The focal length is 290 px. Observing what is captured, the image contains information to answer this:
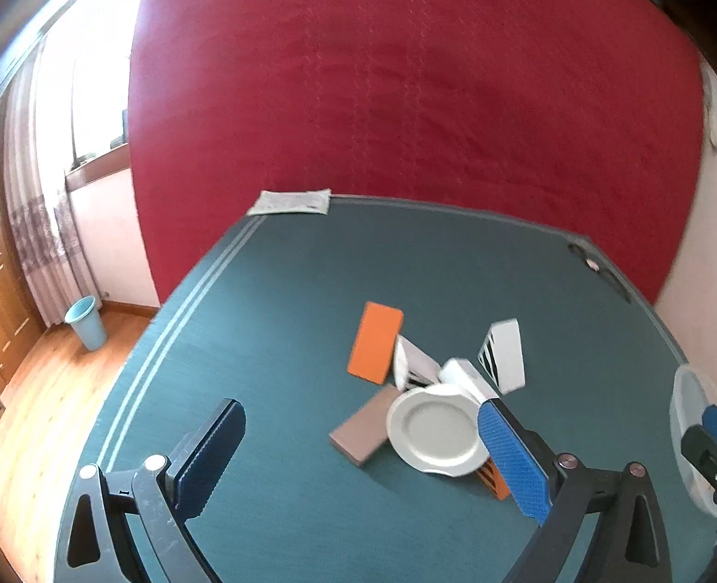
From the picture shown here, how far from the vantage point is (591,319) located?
0.29m

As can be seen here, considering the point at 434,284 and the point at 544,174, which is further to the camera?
the point at 544,174

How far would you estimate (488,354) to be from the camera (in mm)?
219

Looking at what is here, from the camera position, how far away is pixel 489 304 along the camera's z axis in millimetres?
302

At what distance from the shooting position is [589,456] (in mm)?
146

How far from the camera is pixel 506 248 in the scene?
16.65 inches

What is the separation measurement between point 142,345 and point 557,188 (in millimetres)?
789

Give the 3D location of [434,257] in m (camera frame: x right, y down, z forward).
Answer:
(0.103, -0.047, 0.380)

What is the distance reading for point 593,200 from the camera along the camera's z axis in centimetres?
50.2

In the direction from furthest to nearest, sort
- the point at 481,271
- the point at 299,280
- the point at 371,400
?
1. the point at 481,271
2. the point at 299,280
3. the point at 371,400

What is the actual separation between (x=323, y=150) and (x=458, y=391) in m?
0.54

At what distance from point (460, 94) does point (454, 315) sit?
0.46 metres

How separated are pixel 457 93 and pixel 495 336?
0.50 metres

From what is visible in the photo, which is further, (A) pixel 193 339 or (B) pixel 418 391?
(A) pixel 193 339

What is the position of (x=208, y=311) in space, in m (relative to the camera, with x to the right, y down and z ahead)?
(-0.159, 0.018, 0.274)

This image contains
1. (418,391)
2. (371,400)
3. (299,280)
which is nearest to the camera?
(418,391)

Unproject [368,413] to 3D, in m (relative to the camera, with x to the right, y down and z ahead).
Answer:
(0.007, 0.080, 0.177)

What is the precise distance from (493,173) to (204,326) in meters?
0.59

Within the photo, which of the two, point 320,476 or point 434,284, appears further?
point 434,284

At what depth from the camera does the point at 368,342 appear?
0.722 feet

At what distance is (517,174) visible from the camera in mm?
517

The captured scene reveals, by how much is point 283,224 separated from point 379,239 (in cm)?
16.1

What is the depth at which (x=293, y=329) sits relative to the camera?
0.26m
